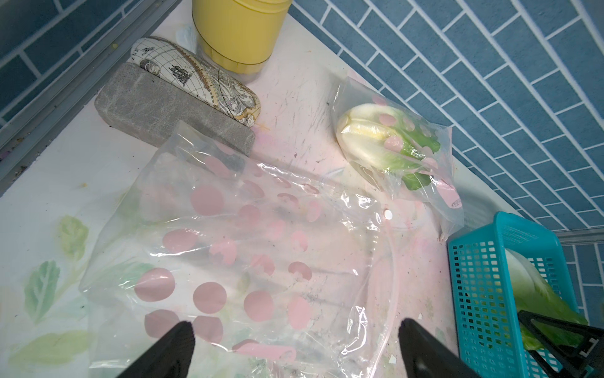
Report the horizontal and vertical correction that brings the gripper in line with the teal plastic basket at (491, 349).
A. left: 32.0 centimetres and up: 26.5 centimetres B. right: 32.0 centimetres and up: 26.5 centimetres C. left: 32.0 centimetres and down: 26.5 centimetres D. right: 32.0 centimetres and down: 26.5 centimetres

D

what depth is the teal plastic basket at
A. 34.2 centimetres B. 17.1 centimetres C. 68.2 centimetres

A

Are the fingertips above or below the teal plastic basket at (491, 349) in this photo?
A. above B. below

A

